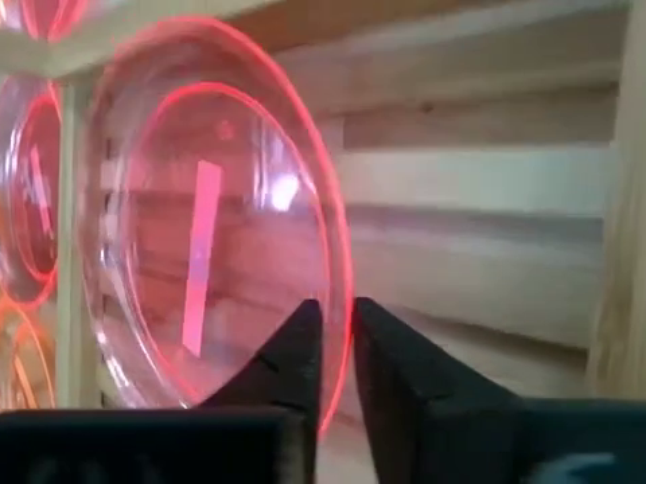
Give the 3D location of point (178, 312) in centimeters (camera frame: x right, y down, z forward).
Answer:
(-6.0, 2.9, 17.8)

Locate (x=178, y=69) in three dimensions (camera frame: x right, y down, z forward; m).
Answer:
(-0.057, -0.068, 0.169)

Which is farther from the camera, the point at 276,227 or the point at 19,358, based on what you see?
the point at 19,358

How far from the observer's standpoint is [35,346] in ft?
0.954

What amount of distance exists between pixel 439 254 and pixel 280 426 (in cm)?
8.5

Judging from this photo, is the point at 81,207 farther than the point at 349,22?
Yes

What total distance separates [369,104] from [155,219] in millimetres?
111

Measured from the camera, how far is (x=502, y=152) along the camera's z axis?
0.105 metres

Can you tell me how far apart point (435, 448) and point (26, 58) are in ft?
0.787

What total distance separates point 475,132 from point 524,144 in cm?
1.2

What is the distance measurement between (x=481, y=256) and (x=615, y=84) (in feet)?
0.146

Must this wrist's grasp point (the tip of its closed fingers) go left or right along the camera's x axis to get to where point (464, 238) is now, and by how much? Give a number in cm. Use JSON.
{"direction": "right", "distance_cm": 3.1}

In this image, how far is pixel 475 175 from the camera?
10.9cm

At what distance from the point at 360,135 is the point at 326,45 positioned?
0.032 m

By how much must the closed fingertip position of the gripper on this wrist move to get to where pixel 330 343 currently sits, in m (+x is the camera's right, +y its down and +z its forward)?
(-0.001, 0.012, 0.023)

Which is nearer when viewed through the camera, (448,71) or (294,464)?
(294,464)

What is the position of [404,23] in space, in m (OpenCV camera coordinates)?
(0.022, -0.059, 0.119)

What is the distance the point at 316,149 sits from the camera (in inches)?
5.24

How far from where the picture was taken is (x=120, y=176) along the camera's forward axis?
20.5 centimetres

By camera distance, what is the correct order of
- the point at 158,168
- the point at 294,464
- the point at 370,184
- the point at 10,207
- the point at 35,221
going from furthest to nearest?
1. the point at 10,207
2. the point at 35,221
3. the point at 158,168
4. the point at 370,184
5. the point at 294,464

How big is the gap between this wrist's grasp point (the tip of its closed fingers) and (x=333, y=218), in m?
0.032

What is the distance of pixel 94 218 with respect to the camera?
219mm

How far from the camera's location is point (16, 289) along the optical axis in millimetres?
311

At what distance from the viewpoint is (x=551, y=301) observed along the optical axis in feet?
0.322

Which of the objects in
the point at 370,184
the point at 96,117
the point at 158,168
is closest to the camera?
the point at 370,184

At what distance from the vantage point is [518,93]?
10.3 centimetres

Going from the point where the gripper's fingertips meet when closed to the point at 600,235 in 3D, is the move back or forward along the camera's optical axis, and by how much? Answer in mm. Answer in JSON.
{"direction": "back", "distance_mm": 19}
